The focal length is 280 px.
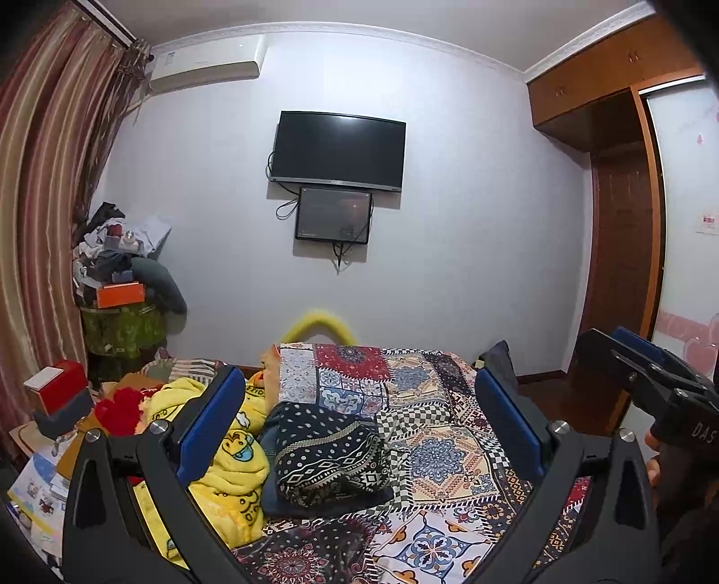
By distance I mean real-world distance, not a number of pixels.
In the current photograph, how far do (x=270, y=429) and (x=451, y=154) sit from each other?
1739 millimetres

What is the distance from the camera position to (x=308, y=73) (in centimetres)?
133.1

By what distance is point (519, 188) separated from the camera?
164.5 centimetres

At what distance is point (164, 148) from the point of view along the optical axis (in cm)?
129.3

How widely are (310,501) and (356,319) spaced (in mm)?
1304

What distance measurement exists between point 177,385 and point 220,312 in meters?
1.089

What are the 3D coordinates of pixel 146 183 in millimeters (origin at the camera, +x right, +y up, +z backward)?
(-1415, 716, -1314)

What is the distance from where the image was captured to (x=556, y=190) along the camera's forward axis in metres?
1.692

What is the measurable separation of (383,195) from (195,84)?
1555 mm

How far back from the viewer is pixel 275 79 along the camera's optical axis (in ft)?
4.303

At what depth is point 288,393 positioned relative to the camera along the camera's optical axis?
0.636 m

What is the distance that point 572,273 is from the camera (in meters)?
1.838

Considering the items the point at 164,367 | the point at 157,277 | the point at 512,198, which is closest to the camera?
the point at 164,367

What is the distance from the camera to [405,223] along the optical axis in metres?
1.583

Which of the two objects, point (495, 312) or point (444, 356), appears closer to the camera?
point (444, 356)

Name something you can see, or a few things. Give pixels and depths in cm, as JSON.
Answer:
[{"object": "bed", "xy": [450, 454], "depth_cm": 46.8}]

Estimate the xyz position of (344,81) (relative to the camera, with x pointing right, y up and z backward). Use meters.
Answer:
(-0.102, 1.330, -1.370)

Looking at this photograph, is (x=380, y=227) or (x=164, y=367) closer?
(x=164, y=367)
